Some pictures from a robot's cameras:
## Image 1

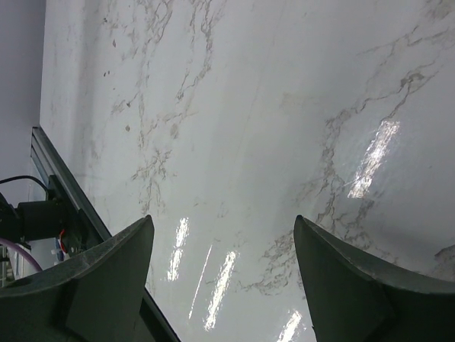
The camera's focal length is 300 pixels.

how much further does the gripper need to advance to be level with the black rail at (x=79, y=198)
approximately 205 mm
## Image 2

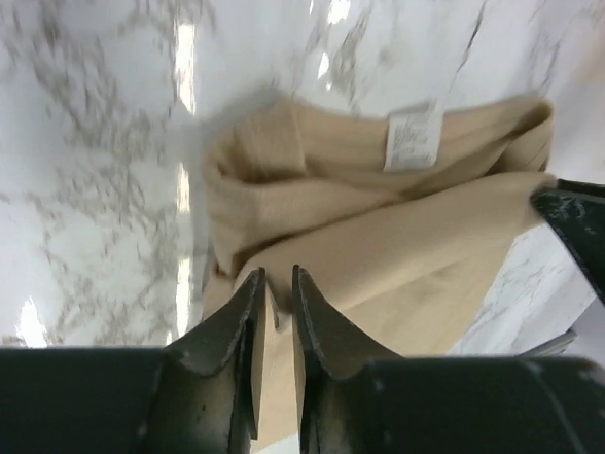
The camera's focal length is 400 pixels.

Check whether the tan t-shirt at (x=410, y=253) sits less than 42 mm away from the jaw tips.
no
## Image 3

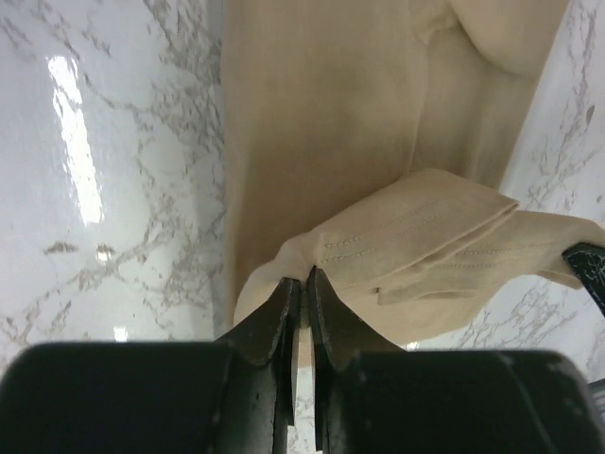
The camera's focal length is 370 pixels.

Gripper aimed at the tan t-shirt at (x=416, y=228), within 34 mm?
no
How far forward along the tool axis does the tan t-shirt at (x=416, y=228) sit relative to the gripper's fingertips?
approximately 28 mm
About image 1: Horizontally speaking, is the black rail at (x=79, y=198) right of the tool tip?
no
